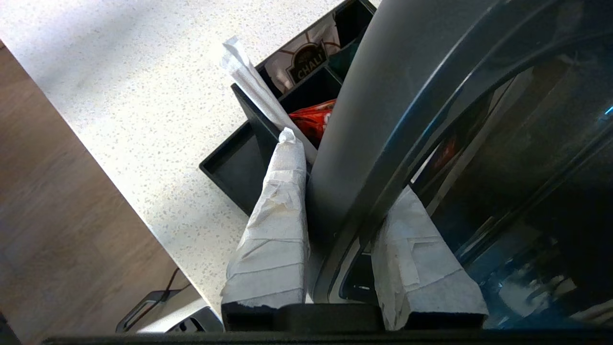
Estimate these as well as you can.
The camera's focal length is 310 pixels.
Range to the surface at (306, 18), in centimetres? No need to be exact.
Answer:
44 cm, roughly.
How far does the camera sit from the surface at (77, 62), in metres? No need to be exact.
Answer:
Somewhere near 0.44 m.
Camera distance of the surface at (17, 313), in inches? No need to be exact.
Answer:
It's about 40 in away.
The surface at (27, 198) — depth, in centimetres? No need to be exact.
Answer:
It's about 117 cm away.
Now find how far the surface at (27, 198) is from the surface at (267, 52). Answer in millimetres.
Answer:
Just about 1288 mm.
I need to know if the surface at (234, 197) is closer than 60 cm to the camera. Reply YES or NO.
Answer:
YES.
